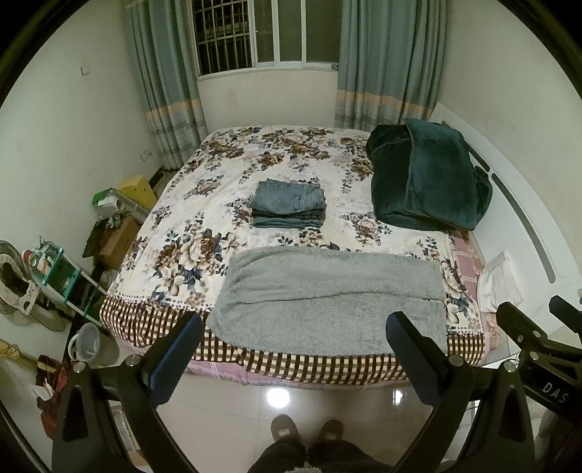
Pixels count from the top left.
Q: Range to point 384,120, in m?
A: 1.65
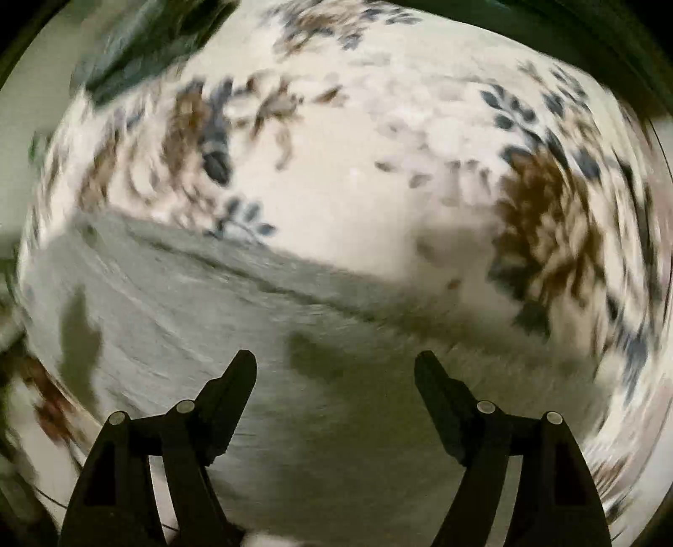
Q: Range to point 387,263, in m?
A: 0.15
